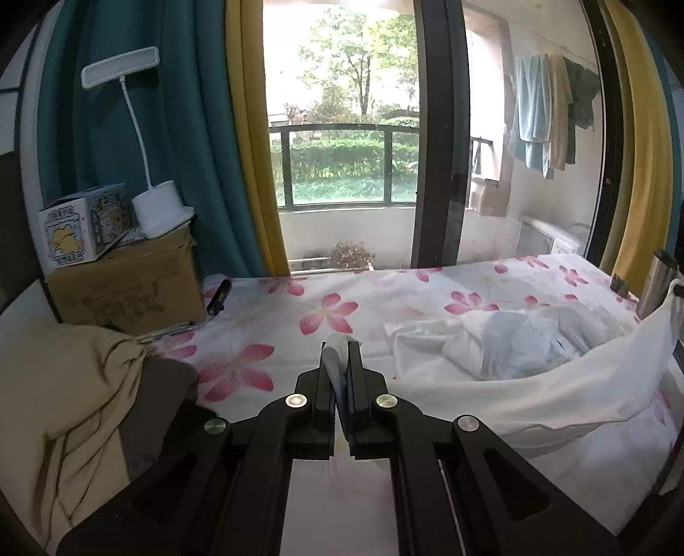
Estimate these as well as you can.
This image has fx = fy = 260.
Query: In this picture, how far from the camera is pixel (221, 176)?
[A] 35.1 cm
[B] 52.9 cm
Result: A
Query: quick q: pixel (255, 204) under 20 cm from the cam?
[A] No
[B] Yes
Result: A
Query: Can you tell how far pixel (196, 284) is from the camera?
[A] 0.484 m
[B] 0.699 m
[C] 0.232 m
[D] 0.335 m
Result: D
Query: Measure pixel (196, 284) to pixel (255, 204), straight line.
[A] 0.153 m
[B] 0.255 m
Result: A
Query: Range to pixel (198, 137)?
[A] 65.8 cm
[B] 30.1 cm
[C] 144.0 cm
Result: B
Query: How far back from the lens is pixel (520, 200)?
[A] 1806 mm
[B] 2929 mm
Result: A
